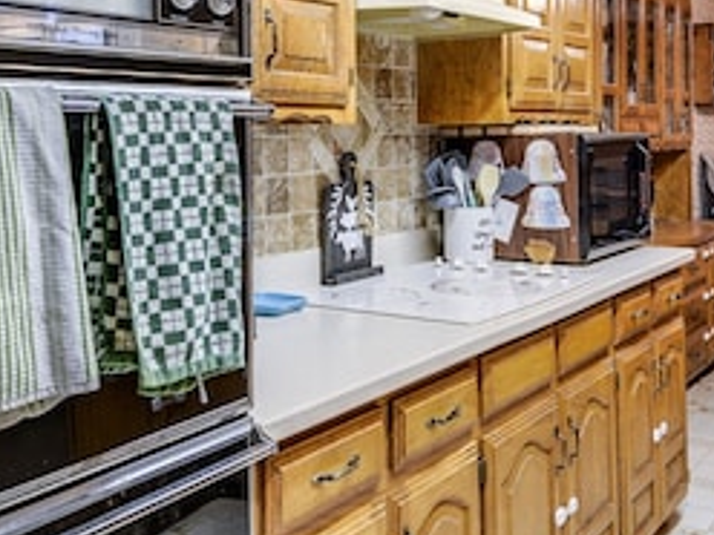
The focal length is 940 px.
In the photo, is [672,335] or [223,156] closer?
[223,156]

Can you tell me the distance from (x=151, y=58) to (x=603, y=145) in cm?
216

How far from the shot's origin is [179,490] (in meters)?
1.22

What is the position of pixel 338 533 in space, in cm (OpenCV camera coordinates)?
(-3, 42, 160)

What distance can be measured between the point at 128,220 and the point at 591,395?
168 cm

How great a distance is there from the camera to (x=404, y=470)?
1.76 meters

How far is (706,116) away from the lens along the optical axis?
608cm

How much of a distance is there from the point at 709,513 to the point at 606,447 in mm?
1057

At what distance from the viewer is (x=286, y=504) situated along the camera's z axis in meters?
1.49

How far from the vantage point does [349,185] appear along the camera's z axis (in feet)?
8.40

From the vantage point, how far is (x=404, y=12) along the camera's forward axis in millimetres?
2157

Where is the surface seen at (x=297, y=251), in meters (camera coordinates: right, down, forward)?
(-0.15, -0.05, 2.44)

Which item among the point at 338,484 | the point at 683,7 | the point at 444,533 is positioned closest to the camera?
the point at 338,484

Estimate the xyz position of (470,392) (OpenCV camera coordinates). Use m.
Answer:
(0.22, 0.24, 1.93)

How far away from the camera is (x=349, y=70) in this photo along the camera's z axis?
206 centimetres

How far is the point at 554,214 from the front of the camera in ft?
9.20

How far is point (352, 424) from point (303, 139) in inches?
39.9

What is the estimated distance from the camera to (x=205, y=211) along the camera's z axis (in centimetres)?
118

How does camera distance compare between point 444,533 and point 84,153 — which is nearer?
point 84,153

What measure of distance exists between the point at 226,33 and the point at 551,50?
194 cm

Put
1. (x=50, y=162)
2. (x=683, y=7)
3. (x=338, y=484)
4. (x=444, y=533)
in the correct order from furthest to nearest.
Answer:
(x=683, y=7), (x=444, y=533), (x=338, y=484), (x=50, y=162)

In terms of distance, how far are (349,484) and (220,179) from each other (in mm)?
645

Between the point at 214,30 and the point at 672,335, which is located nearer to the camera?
the point at 214,30
